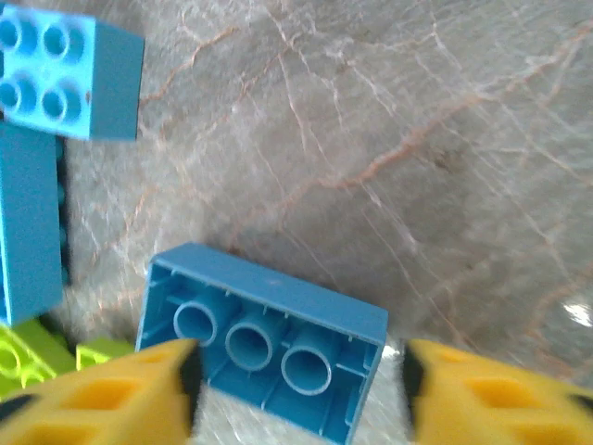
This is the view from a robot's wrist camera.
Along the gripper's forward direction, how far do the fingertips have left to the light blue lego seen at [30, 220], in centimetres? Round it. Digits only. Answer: 4
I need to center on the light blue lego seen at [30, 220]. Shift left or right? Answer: left
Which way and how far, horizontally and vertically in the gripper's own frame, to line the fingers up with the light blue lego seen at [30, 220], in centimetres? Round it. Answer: left: 9, up: 2
